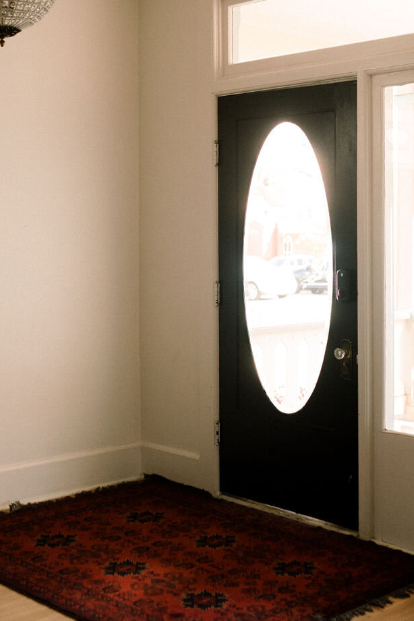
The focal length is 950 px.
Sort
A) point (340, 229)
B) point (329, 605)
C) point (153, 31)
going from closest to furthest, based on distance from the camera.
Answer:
point (329, 605)
point (340, 229)
point (153, 31)

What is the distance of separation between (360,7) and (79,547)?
8.99 ft

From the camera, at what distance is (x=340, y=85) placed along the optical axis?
14.2 ft

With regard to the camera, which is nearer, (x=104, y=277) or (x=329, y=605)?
(x=329, y=605)

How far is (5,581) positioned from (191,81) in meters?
2.70

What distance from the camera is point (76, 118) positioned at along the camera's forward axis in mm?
5051

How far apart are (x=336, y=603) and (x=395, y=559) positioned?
0.54 m

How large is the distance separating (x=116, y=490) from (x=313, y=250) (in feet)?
5.66

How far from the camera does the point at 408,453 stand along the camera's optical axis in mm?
4209

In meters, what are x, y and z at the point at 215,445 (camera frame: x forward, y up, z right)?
(5.06, -0.71, 0.04)

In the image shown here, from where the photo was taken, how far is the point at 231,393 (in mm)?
4974

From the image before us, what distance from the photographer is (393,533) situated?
4.30 metres

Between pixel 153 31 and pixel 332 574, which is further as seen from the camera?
pixel 153 31

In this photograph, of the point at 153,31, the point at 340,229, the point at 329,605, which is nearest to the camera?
the point at 329,605

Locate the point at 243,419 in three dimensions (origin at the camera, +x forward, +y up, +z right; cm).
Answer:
(492, -56, 19)

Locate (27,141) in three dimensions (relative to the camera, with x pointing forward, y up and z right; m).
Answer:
(4.84, 0.88, -0.94)

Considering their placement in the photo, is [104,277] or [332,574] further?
[104,277]

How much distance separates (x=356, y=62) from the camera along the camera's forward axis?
13.9 feet

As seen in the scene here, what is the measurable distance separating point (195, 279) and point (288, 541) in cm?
149

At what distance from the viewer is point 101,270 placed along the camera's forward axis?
5.23m

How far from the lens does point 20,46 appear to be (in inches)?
187

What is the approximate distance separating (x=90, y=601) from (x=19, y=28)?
2.17 metres

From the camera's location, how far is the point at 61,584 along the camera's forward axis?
12.6 feet
